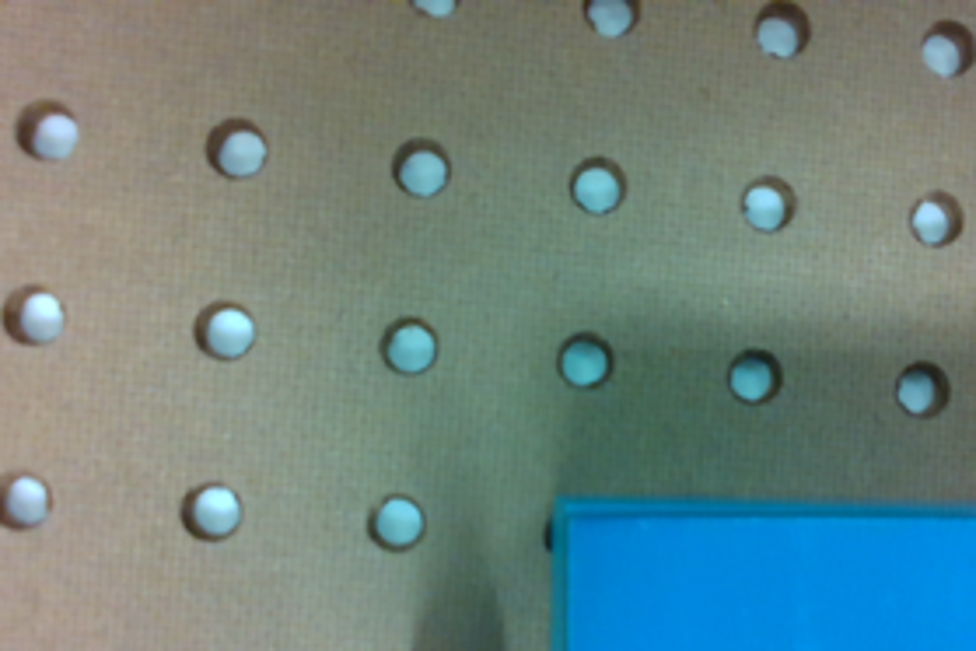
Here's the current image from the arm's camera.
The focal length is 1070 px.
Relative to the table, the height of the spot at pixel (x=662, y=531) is 3.1 cm.
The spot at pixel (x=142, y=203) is 0.0 cm above the table.
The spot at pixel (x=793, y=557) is 3.1 cm above the table.
